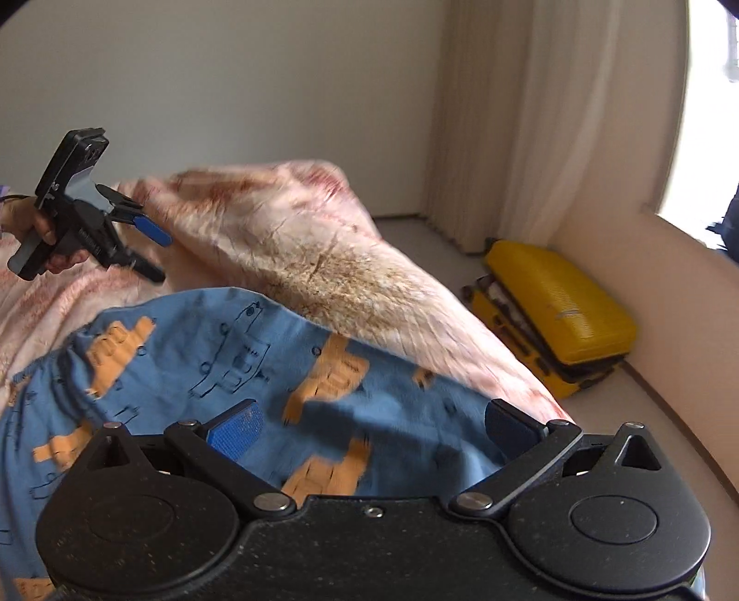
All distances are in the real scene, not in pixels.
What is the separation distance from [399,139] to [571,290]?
136.7 cm

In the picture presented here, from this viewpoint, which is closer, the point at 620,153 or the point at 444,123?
the point at 620,153

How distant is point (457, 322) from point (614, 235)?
1254 mm

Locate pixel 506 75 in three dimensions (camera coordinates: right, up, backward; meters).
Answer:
(0.647, 1.193, -1.303)

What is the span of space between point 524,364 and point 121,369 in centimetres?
116.8

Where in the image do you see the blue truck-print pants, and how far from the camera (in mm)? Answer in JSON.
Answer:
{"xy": [221, 370], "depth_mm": 283}

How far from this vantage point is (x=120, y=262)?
30.4 cm

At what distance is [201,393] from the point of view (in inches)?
10.33

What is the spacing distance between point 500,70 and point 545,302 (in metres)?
1.191

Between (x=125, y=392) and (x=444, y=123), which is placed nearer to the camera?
(x=125, y=392)

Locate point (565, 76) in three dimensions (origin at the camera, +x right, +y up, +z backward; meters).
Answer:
(0.779, 0.990, -0.996)

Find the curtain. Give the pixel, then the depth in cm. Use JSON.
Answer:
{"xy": [530, 115], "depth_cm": 127.6}

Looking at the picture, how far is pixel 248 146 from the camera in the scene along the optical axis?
5.345 feet

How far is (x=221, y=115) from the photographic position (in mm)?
1461

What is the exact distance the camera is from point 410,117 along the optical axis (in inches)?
71.75

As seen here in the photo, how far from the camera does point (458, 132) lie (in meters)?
1.744

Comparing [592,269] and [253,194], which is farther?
[592,269]

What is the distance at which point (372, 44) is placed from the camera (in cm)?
146.5

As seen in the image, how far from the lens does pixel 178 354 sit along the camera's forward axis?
0.288 m

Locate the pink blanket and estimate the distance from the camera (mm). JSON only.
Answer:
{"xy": [295, 241], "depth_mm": 383}
